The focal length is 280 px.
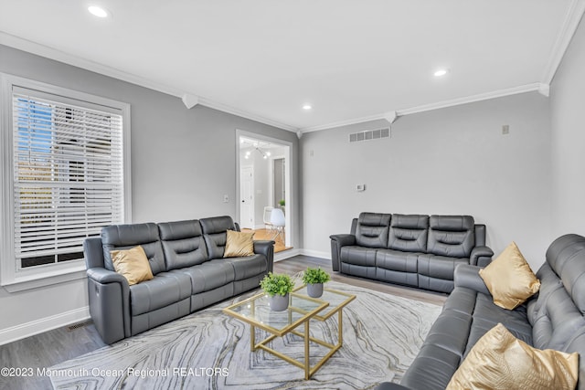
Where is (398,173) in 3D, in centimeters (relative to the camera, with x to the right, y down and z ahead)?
(184, -38, 488)

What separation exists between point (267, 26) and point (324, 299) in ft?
7.92

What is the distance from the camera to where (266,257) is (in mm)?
3979

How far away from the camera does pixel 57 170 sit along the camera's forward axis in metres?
2.86

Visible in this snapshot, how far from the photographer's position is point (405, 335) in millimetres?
2609

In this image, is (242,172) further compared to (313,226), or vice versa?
(242,172)

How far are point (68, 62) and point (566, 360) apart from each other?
168 inches

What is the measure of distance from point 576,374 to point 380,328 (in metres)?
1.91

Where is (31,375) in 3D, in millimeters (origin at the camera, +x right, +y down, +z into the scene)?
(-1932, 1340, 2090)

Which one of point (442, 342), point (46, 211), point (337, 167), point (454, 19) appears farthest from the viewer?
point (337, 167)

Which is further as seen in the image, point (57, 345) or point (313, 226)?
point (313, 226)

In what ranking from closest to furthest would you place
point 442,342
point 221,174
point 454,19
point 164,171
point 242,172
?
point 442,342, point 454,19, point 164,171, point 221,174, point 242,172

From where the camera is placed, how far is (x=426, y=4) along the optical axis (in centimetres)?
213

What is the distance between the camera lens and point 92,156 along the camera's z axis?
312 cm

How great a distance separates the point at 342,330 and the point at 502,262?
148 cm

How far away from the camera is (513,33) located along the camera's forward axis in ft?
8.32

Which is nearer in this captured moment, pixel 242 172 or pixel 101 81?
pixel 101 81

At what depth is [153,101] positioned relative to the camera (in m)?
3.64

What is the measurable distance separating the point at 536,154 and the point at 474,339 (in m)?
3.30

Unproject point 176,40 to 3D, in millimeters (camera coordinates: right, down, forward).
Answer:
(-1070, -1430, 2613)

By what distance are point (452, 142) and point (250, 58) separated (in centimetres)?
330

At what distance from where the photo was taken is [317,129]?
19.2ft

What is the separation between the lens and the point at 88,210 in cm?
308
